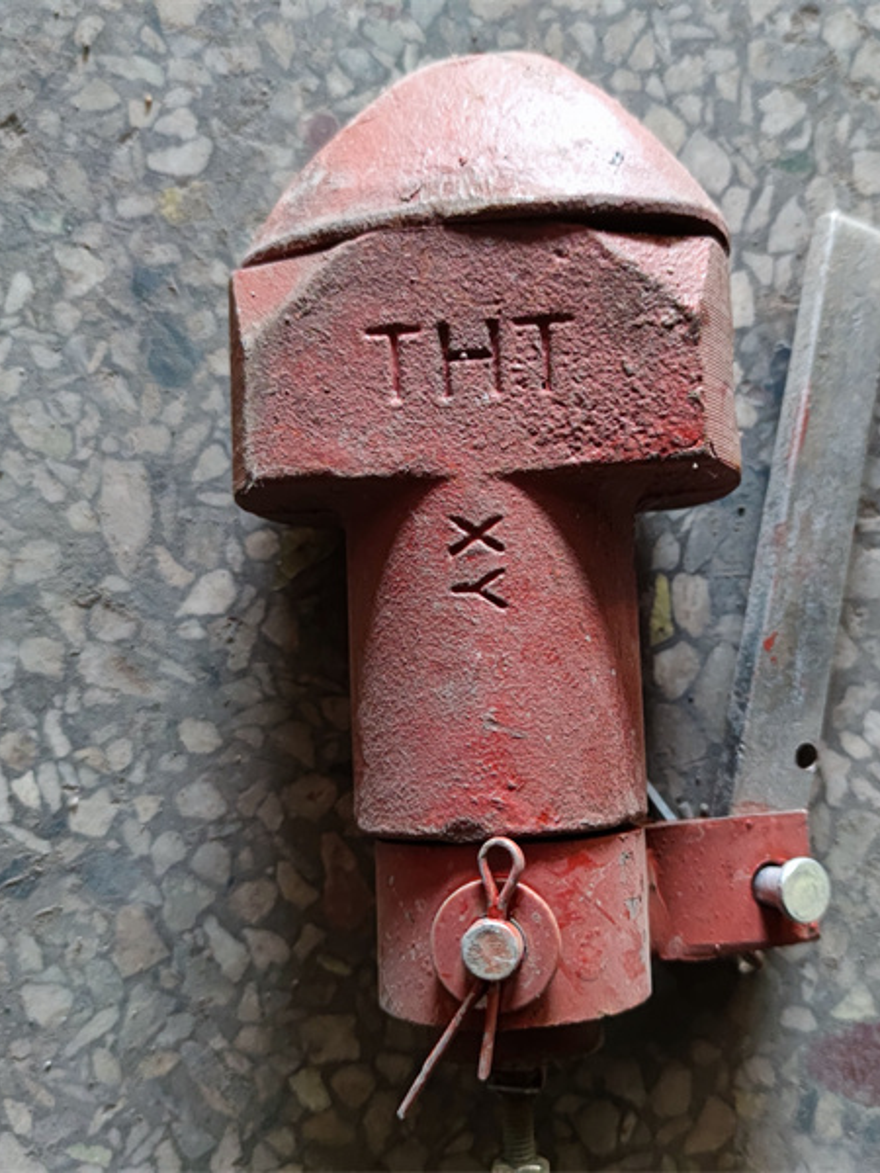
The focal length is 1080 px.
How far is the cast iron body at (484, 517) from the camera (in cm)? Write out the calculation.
Edges: (445, 57), (581, 1047)
Real size ≈ 23.0 cm
Apparent size = √((581 - 445)² + (1047 - 57)²) = 999 px
Distance from the camera = focal length · real size / apparent size = 1080 · 23.0 / 999 = 24.9 cm
